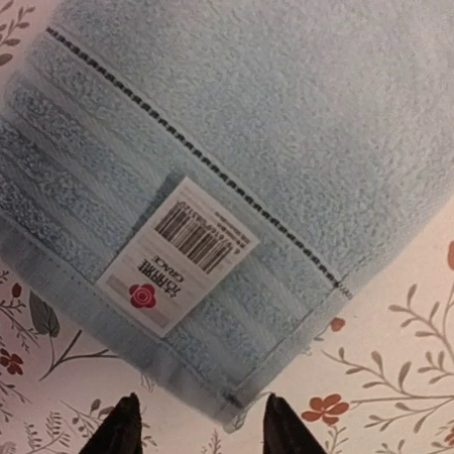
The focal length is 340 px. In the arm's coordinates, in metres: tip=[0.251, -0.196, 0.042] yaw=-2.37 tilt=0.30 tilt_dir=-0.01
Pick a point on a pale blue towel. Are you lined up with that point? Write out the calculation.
Pale blue towel: at (332, 120)
Going straight down, the gripper lands at: (223, 346)
Gap right in the image ≈ 0.036 m
Gap up in the image ≈ 0.085 m
Image right, in the arm's axes = (cos(yaw), sin(yaw)) = (cos(-2.37), sin(-2.37)) = (-0.717, -0.697)
Image up, in the arm's axes = (-sin(yaw), cos(yaw)) = (0.697, -0.717)
Move = gap right * image right + gap up * image up = 0.036 * (-0.717, -0.697) + 0.085 * (0.697, -0.717) = (0.033, -0.086) m
New position = tip + move = (0.251, -0.196) + (0.033, -0.086) = (0.284, -0.282) m
Distance to move = sqrt(0.033^2 + (-0.086)^2) = 0.092 m
Lined up (within 0.02 m)? 0.092 >= 0.02, so no
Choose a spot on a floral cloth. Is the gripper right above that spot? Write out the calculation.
Floral cloth: at (409, 388)
Going straight down, the gripper lands at: (223, 346)
Gap right in the image ≈ 0.081 m
Gap up in the image ≈ -0.017 m
Image right, in the arm's axes = (cos(yaw), sin(yaw)) = (cos(-2.37), sin(-2.37)) = (-0.717, -0.697)
Image up, in the arm's axes = (-sin(yaw), cos(yaw)) = (0.697, -0.717)
Move = gap right * image right + gap up * image up = 0.081 * (-0.717, -0.697) + (-0.017) * (0.697, -0.717) = (-0.070, -0.044) m
New position = tip + move = (0.251, -0.196) + (-0.070, -0.044) = (0.181, -0.240) m
Distance to move = sqrt((-0.070)^2 + (-0.044)^2) = 0.083 m
Lined up (within 0.02 m)? 0.083 >= 0.02, so no
